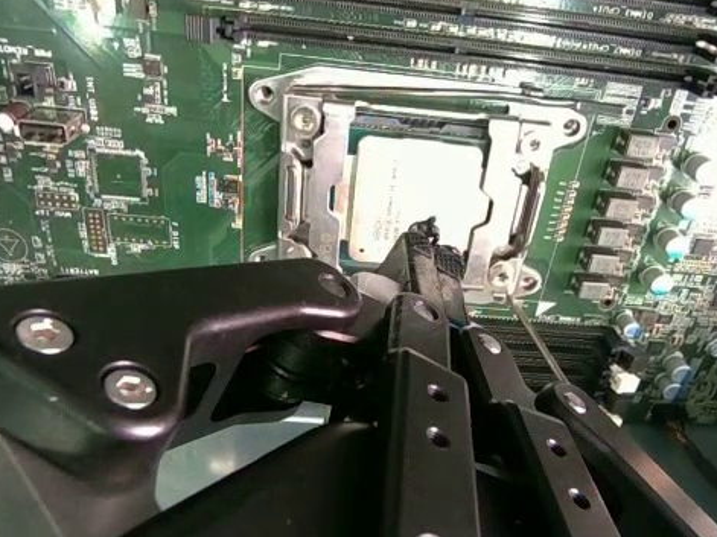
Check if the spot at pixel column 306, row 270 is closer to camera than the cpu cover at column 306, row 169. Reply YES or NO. YES.
